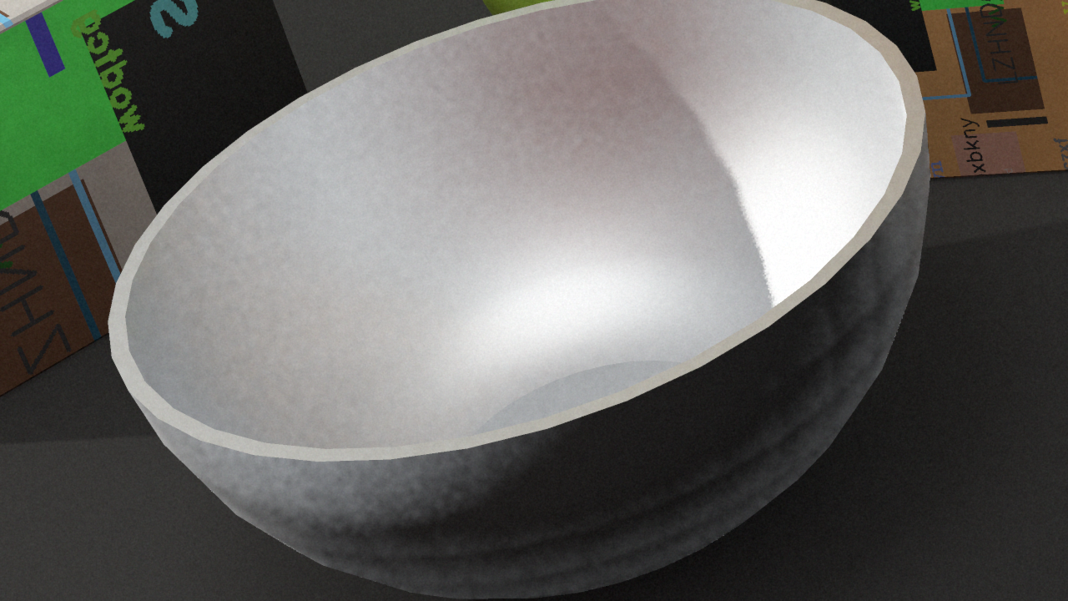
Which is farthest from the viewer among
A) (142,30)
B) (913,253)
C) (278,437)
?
(142,30)

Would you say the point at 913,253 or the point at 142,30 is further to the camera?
the point at 142,30

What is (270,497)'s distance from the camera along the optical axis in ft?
1.526

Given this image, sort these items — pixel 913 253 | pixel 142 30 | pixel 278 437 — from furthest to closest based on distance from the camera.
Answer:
1. pixel 142 30
2. pixel 278 437
3. pixel 913 253

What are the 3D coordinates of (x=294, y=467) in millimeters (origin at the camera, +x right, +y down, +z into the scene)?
(-35, 25, 455)

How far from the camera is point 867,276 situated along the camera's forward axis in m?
0.461

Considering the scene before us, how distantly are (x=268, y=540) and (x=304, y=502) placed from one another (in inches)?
3.23

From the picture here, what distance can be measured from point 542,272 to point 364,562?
104 millimetres

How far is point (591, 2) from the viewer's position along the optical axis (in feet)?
1.813

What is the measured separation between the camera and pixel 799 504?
1.657 feet

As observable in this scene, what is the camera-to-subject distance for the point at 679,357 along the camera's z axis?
1.785 feet

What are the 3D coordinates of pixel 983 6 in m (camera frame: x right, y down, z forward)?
(0.081, -0.053, 0.551)

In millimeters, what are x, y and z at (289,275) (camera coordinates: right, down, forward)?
(-44, -4, 550)

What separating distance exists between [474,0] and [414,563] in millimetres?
257

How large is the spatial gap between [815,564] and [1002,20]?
0.117 meters

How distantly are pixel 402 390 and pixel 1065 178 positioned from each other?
128 mm

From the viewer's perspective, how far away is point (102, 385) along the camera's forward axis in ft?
1.981

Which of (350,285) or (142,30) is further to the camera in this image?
(142,30)

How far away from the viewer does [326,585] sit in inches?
20.66

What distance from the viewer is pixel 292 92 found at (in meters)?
0.624

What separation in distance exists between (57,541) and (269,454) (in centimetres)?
11.6

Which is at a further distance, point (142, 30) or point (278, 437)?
point (142, 30)

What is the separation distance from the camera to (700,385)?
1.460 feet
